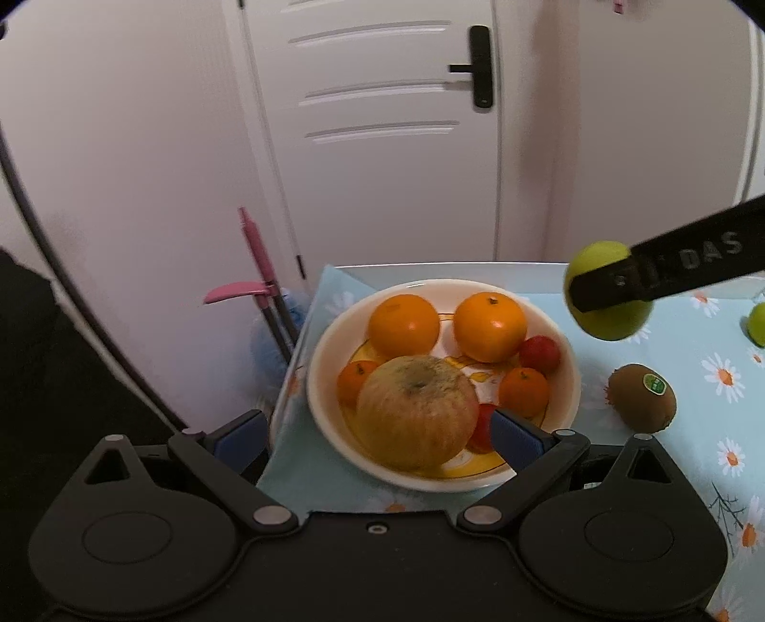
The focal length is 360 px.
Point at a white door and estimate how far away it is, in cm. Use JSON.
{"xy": [392, 119], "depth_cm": 100.4}
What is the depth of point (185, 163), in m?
0.745
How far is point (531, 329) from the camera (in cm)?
28.8
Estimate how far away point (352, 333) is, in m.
0.308
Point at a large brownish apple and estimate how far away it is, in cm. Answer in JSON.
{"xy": [416, 411], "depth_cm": 18.9}
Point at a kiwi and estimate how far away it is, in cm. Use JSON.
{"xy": [642, 405], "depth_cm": 20.7}
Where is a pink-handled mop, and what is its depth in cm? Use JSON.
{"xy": [256, 246], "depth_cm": 45.6}
